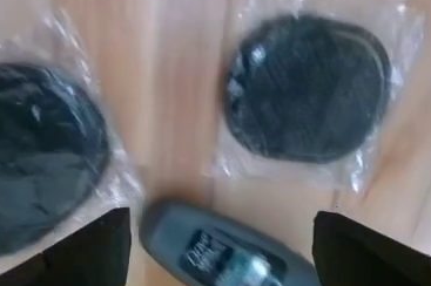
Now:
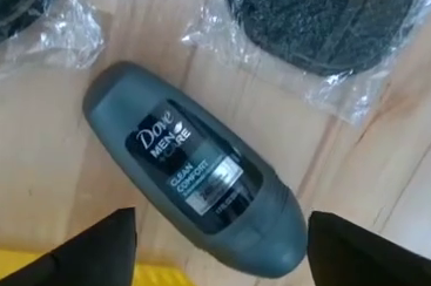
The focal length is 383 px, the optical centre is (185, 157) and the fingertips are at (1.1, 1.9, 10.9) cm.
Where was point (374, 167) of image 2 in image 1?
[383, 217]
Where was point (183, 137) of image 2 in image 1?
[220, 251]
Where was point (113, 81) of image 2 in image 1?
[158, 219]
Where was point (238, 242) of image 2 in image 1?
out of view
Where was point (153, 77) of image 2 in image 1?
[188, 211]
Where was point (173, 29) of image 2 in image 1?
[194, 169]
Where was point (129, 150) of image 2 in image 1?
[182, 268]
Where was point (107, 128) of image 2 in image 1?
[162, 254]
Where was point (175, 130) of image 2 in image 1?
[212, 246]
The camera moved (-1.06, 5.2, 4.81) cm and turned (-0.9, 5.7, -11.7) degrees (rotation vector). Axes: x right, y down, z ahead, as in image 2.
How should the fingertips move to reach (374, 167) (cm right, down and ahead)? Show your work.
In image 1: (383, 217)
Lens distortion: small
With the camera's turn undone = (383, 217) rotated by (0.9, -5.7, 11.7) degrees = (322, 242)
Disparity in y = 242 - 167 = 75 px
Pixels from centre = 242 - 157 = 85 px
Depth = (focal length × move down - pixels from centre × move ahead) / disparity = (383 × 5.2 - 85 × 4.81) / 75 = (1991.6 - 408.85) / 75 = 1582.75 / 75 = 21.1 cm
Right of the camera = (x - centre x) × depth / focal length = (374 - 185) × 21.1 / 383 = 10.4 cm
Down from the camera = (y - centre y) × depth / focal length = (167 - 157) × 21.1 / 383 = 0.6 cm
Offset = (right, down, depth) - fingertips = (10.4, 0.6, 21.1) - (1.1, 1.9, 10.9) = (9.3, -1.3, 10.2) cm
Would the fingertips close on that exact spot? no
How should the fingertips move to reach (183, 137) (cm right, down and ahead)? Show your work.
In image 1: (220, 251)
Lens distortion: small
With the camera's turn undone = (220, 251) rotated by (0.9, -5.7, 11.7) degrees = (163, 246)
Disparity in y = 246 - 137 = 109 px
Pixels from centre = 246 - 157 = 89 px
Depth = (focal length × move down - pixels from centre × move ahead) / disparity = (383 × 5.2 - 89 × 4.81) / 109 = (1991.6 - 428.09) / 109 = 1563.51 / 109 = 14.3 cm
Right of the camera = (x - centre x) × depth / focal length = (183 - 185) × 14.3 / 383 = -0.1 cm
Down from the camera = (y - centre y) × depth / focal length = (137 - 157) × 14.3 / 383 = -0.7 cm
Offset = (right, down, depth) - fingertips = (-0.1, -0.7, 14.3) - (1.1, 1.9, 10.9) = (-1.2, -2.6, 3.4) cm
Would the fingertips close on that exact spot? no
